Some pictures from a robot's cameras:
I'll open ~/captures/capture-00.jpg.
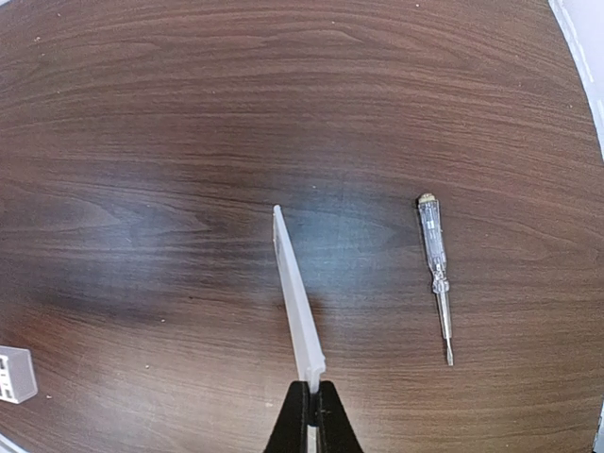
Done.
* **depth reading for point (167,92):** 26.3 cm
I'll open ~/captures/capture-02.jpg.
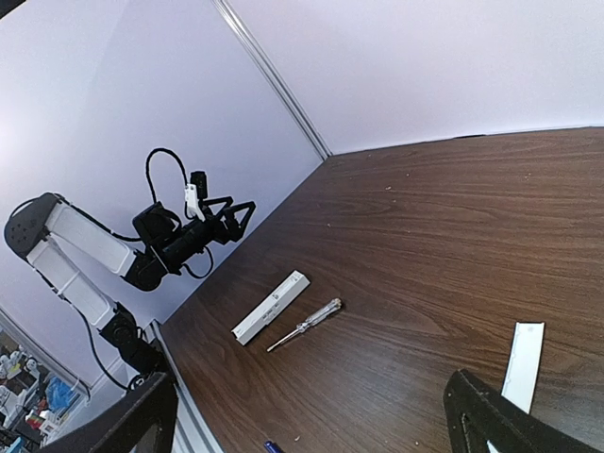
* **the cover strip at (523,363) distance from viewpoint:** 22.7 cm
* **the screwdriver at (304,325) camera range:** 44.0 cm
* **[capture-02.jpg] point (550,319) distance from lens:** 24.1 cm
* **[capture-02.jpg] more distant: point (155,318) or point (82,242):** point (155,318)
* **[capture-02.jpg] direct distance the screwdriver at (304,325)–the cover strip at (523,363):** 29.3 cm
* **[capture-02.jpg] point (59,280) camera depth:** 43.8 cm
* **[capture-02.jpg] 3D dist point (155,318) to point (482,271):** 76.5 cm
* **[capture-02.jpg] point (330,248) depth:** 57.2 cm
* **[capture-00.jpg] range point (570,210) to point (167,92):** 40.0 cm
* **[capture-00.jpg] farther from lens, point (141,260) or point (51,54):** point (51,54)
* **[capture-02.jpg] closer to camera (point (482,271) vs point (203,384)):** point (482,271)
